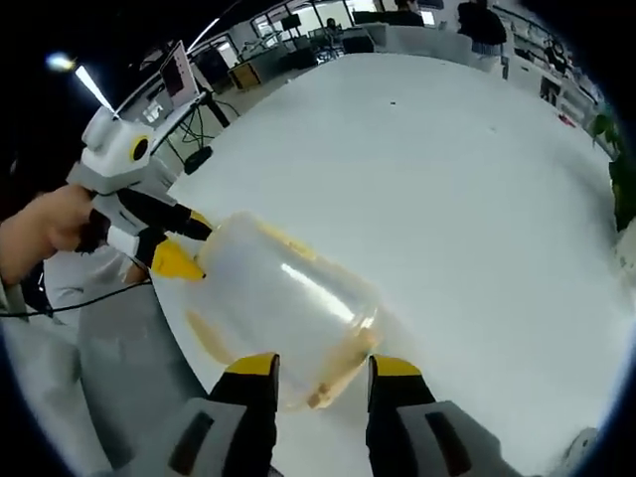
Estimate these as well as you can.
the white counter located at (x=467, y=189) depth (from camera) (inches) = 8.1
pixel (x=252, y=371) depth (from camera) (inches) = 3.4
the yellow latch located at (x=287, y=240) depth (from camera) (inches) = 10.1
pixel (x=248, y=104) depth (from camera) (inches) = 106.0
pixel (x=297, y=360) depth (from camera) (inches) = 7.1
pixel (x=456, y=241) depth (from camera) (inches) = 7.4
